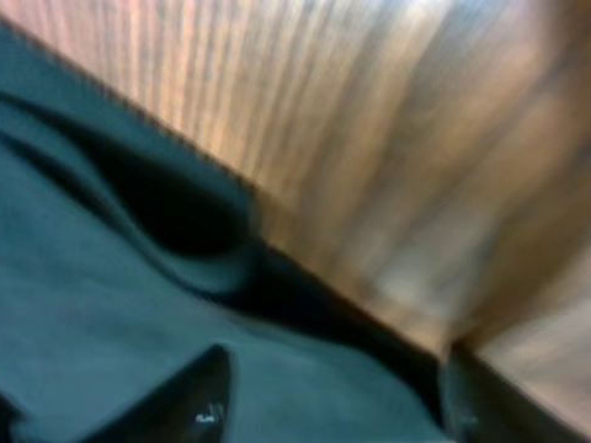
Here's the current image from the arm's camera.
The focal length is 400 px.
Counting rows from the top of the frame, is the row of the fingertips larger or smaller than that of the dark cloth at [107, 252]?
The row number is larger for the fingertips.
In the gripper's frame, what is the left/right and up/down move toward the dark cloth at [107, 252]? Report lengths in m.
It's 0.058 metres to the left and 0.022 metres up in the gripper's frame.
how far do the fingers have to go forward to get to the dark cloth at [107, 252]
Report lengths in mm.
Looks like 15 millimetres.
